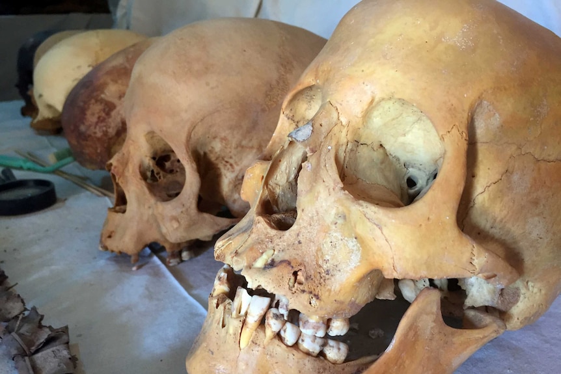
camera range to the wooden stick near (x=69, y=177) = 24 inches
